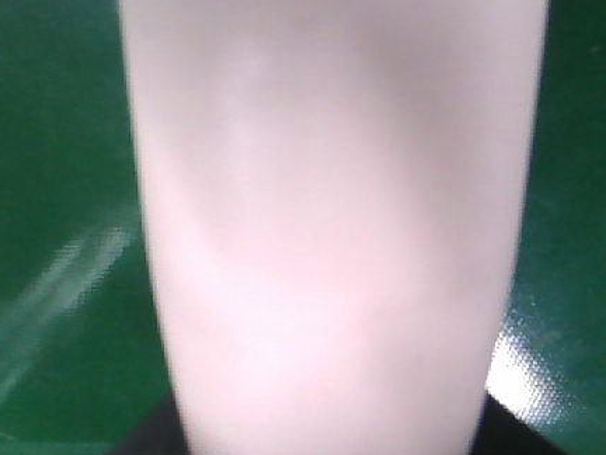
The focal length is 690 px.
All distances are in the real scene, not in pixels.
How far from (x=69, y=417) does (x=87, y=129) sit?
0.077m

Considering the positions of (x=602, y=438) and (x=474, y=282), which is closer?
(x=474, y=282)

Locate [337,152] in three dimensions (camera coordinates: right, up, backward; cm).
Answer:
(0.3, 0.7, -6.6)

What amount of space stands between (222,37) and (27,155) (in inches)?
3.64

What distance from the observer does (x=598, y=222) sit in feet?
0.454

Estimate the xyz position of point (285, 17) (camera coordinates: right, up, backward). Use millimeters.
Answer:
(-2, 19, -63)

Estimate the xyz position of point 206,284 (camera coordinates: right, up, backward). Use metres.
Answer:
(-0.010, -0.006, -0.074)

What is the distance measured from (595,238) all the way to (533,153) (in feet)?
0.076

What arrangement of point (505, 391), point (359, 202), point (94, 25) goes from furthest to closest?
point (505, 391) → point (94, 25) → point (359, 202)

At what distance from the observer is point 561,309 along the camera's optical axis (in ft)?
0.485

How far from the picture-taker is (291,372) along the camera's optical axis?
76 millimetres

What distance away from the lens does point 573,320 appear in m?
0.149

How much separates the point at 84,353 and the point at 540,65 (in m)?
0.118

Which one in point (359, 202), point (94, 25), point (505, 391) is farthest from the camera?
point (505, 391)

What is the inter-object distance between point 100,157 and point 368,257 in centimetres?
8.8

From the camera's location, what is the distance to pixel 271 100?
0.214 ft

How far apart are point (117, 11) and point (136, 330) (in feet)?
0.236

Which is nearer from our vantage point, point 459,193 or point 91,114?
point 459,193

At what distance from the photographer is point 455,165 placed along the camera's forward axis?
0.231ft

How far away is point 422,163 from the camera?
6.9 cm

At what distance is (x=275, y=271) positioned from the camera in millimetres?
71

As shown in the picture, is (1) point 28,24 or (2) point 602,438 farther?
(2) point 602,438

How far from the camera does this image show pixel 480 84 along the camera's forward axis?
69 millimetres
